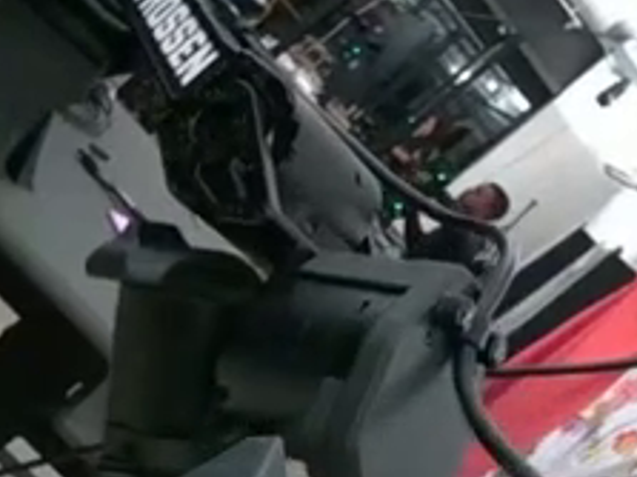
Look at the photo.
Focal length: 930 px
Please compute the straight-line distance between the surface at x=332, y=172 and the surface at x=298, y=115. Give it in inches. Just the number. 0.9
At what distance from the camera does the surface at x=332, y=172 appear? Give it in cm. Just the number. 34.1
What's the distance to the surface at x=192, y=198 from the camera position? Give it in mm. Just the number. 324
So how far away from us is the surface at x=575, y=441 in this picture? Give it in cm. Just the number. 408.8
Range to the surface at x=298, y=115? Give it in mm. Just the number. 333
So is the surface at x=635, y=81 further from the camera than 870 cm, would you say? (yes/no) No.
